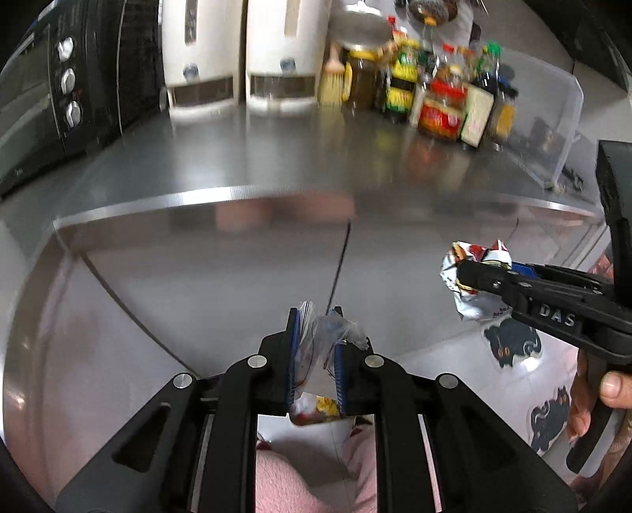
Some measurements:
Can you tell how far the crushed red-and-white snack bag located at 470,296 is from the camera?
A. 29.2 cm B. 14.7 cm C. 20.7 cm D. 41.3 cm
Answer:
B.
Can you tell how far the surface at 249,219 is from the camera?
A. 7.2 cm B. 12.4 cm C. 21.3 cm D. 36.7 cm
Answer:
C.
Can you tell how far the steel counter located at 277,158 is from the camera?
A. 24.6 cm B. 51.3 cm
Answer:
A.
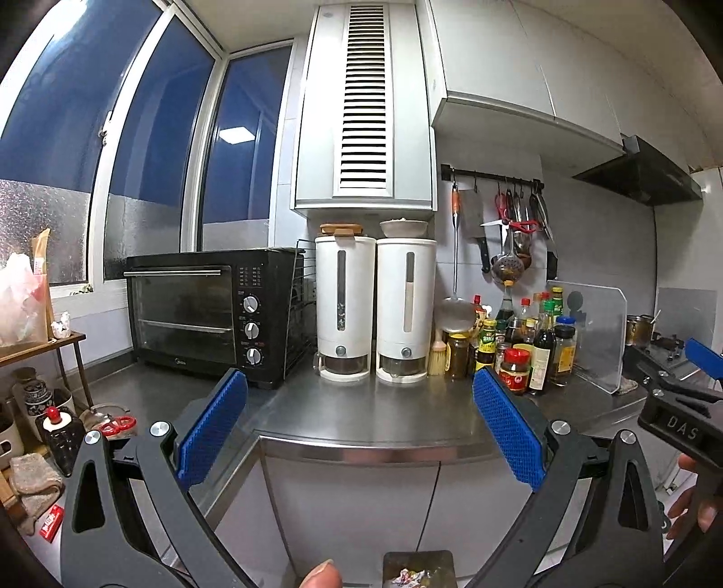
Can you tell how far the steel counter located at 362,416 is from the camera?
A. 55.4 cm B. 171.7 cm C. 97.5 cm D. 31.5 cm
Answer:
A.
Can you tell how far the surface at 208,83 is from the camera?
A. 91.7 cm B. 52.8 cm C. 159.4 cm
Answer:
A.
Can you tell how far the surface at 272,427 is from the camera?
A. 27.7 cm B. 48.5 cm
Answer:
B.
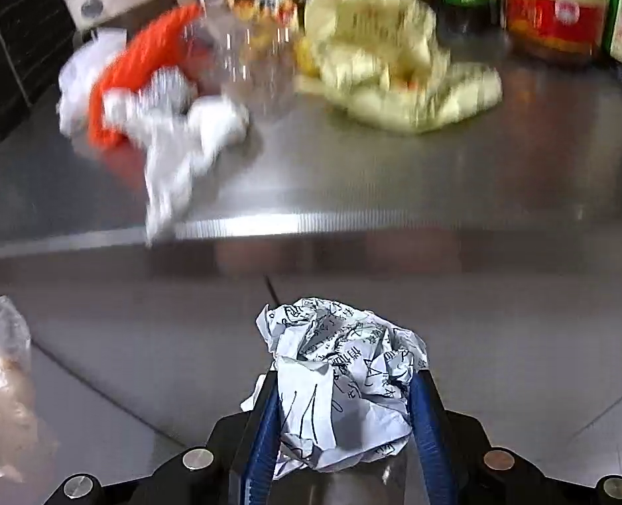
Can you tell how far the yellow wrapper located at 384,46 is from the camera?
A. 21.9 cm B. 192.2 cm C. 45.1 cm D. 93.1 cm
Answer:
A.
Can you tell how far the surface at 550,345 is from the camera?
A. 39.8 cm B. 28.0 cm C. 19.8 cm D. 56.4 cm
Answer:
B.
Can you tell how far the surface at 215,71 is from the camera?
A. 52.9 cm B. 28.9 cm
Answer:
B.
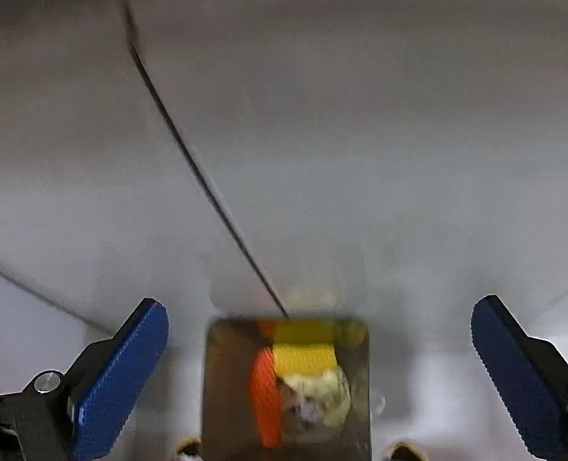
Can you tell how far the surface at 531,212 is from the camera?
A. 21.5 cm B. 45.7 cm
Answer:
A.
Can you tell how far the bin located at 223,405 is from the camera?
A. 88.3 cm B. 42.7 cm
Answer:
B.
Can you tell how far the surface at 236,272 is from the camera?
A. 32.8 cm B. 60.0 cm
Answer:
A.
